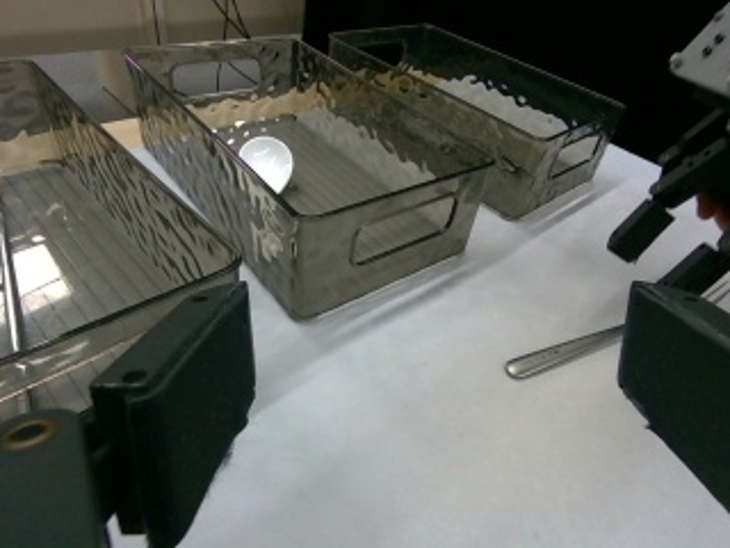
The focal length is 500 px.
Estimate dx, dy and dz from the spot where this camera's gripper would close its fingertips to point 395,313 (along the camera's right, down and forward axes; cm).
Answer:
(0.2, 1.8, 20.2)

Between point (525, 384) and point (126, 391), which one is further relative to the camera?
point (525, 384)

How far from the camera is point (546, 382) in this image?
0.931 ft

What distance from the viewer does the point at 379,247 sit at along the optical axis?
0.355 meters

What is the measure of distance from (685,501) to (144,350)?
27.1 cm

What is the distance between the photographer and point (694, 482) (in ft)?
0.798

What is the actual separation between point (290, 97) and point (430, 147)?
18.5cm

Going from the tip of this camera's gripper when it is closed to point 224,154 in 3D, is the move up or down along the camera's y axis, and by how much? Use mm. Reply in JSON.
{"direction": "up", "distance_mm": 78}

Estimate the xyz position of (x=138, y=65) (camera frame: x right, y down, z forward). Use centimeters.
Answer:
(-16.7, -15.5, 37.7)

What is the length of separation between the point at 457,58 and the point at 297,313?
408 millimetres

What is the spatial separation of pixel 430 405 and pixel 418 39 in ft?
1.512

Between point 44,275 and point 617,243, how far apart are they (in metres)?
0.351

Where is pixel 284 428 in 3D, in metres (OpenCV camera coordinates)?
(-0.039, 0.075, 0.245)

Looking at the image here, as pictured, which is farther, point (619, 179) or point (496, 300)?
point (619, 179)

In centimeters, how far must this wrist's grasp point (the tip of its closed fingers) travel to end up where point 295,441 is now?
15.5

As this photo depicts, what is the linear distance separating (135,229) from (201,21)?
121.7cm

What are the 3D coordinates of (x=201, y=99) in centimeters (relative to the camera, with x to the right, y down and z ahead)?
(-14.3, -15.4, 44.6)

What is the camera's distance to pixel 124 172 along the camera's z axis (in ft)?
0.954

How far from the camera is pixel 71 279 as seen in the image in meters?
0.301

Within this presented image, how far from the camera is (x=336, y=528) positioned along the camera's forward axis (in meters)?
0.211

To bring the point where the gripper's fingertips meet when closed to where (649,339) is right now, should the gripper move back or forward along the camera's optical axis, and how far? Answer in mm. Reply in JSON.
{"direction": "back", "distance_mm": 30}

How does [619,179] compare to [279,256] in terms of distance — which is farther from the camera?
[619,179]

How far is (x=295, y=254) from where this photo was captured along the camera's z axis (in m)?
0.268

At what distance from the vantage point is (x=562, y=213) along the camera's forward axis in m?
0.435

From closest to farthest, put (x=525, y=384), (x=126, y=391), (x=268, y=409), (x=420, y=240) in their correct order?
1. (x=126, y=391)
2. (x=268, y=409)
3. (x=525, y=384)
4. (x=420, y=240)

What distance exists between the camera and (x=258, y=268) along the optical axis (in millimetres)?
316

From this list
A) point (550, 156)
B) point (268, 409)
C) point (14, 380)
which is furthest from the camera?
point (550, 156)
